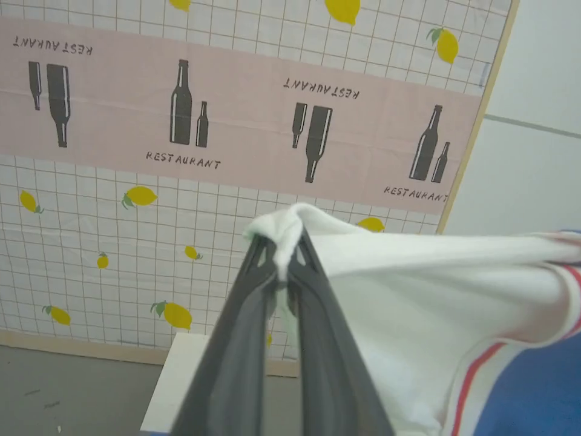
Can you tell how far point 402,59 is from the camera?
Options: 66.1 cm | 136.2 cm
66.1 cm
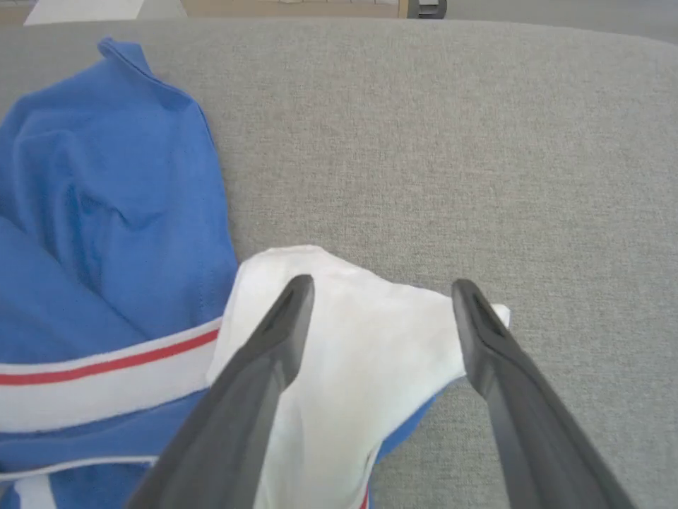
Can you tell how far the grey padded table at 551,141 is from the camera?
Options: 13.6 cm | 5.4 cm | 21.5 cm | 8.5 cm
21.5 cm
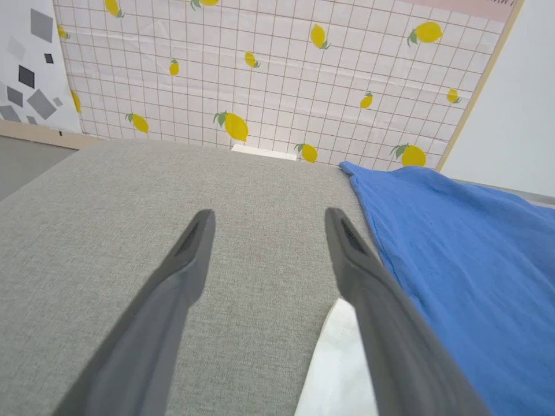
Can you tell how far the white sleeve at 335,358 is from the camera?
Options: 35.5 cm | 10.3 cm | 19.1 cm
19.1 cm
